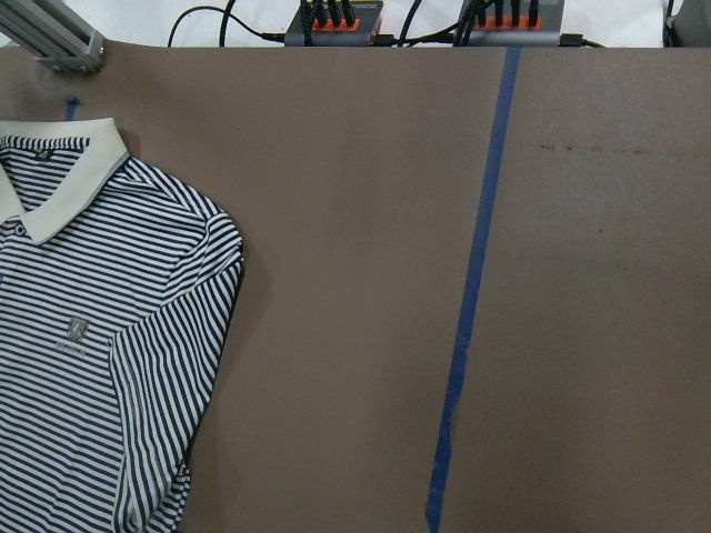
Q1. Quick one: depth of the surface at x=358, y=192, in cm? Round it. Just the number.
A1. 39

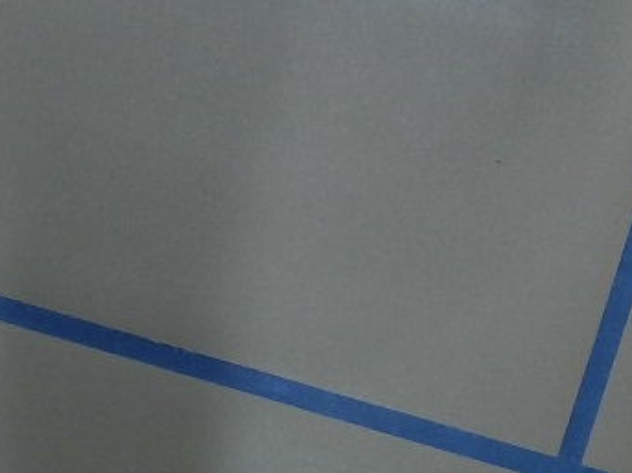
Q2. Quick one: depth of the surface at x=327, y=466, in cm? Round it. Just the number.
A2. 34

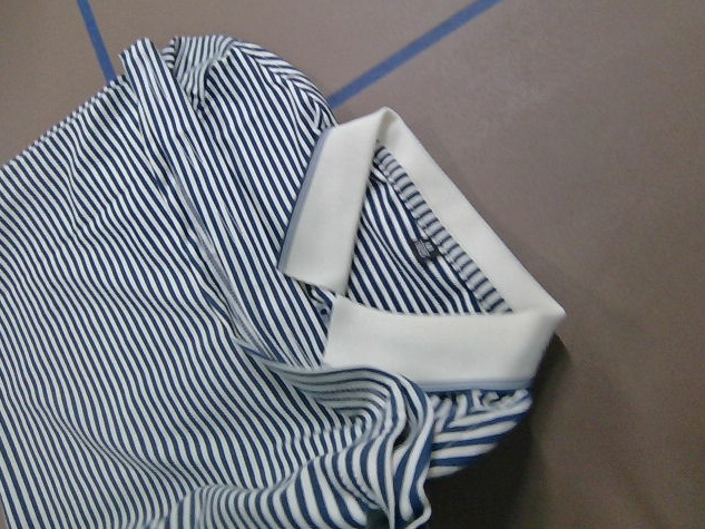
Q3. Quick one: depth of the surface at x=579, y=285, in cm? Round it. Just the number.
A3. 27

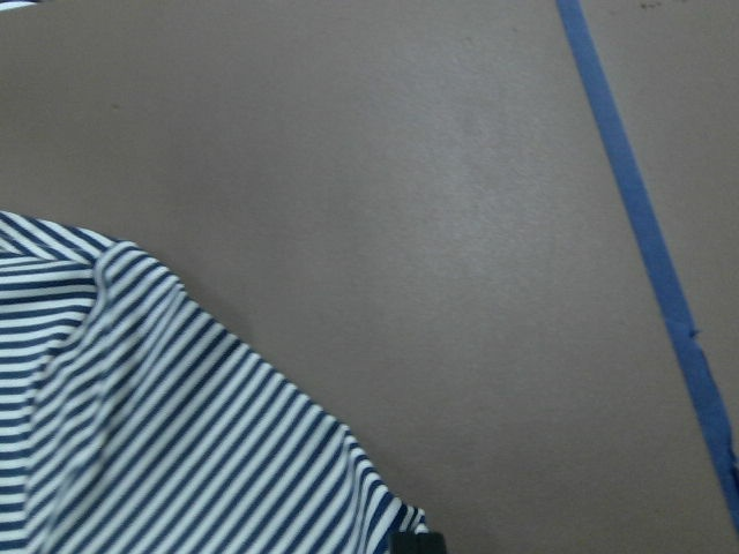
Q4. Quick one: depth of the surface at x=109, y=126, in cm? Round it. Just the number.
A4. 25

